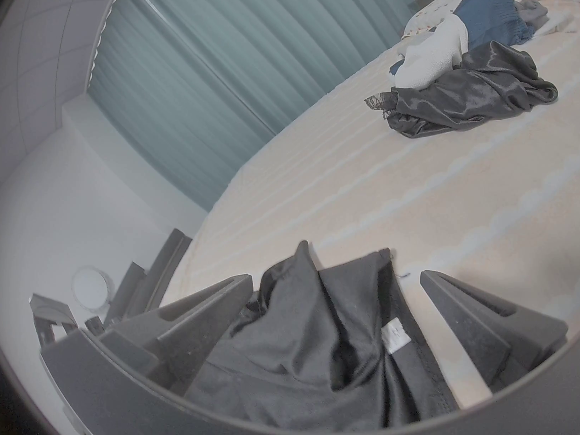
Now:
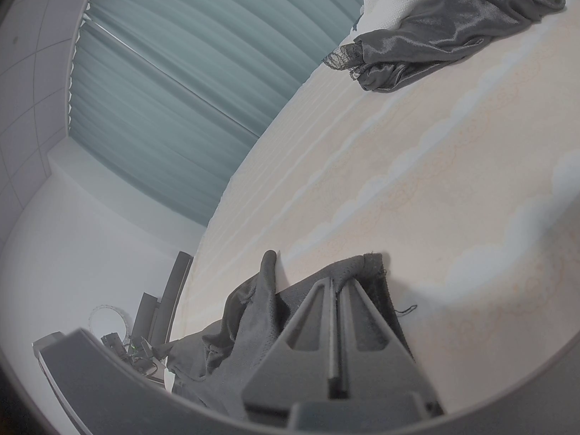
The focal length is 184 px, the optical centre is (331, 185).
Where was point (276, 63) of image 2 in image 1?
[304, 68]
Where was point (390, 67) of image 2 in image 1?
[415, 120]
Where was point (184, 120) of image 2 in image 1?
[205, 104]
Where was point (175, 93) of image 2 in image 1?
[201, 76]
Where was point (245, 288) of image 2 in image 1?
[278, 268]
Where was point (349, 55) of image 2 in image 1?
[385, 101]
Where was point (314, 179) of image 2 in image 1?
[343, 191]
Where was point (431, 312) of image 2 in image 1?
[417, 277]
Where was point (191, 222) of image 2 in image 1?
[191, 202]
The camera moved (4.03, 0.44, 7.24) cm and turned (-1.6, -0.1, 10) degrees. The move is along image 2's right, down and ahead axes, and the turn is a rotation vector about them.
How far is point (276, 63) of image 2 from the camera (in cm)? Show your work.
Match in image 1: (304, 68)
Lens distortion: too large to triangulate
Depth ~ 123.4 cm
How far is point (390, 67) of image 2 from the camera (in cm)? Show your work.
Match in image 1: (415, 120)
Lens distortion: too large to triangulate
Depth ~ 17.0 cm
